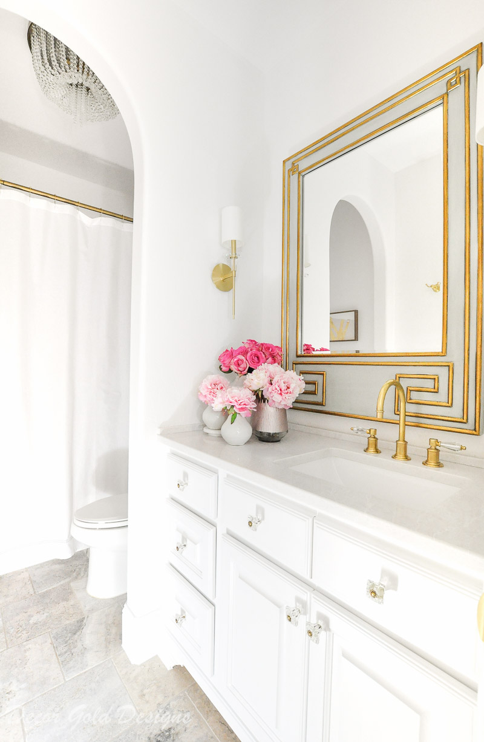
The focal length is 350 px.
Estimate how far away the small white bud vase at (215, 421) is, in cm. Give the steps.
Opposite edges: (221, 410), (212, 436)
Physical size ≈ 10.3 cm
Size in pixels = √((221 - 212)² + (436 - 410)²) = 28 px
Distance from the camera = focal length · physical size / size in pixels = 350 · 10.3 / 28 = 128.8 cm
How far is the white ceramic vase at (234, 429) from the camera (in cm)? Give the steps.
Opposite edges: (220, 430), (252, 430)
Physical size ≈ 11.1 cm
Size in pixels = 252 - 220 = 32 px
Distance from the camera = focal length · physical size / size in pixels = 350 · 11.1 / 32 = 121.4 cm
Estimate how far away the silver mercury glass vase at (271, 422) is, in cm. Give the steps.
Opposite edges: (265, 401), (265, 442)
Physical size ≈ 14.8 cm
Size in pixels = 442 - 401 = 41 px
Distance from the camera = focal length · physical size / size in pixels = 350 · 14.8 / 41 = 126.3 cm
